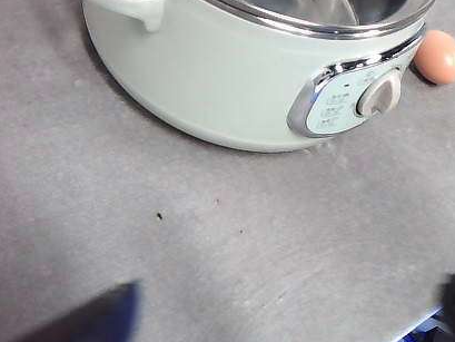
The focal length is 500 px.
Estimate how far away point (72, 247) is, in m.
0.32
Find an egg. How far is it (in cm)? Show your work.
Position in the image: (441, 56)
Edge pixels: (430, 80), (452, 37)
Size in the image = sqrt((452 - 430)^2 + (80 - 37)^2) = 48 px
Physical size ≈ 4.7 cm
Distance = focal length * physical size / size in the image = 500 * 4.7 / 48 = 49.0 cm
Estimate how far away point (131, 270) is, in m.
0.32
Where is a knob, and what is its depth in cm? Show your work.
Position in the image: (381, 96)
Edge pixels: (363, 115), (400, 78)
Size in the image = sqrt((400 - 363)^2 + (115 - 78)^2) = 52 px
Physical size ≈ 3.5 cm
Distance = focal length * physical size / size in the image = 500 * 3.5 / 52 = 33.7 cm
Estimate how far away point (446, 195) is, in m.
0.44
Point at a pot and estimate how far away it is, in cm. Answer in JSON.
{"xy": [265, 37], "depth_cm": 27.9}
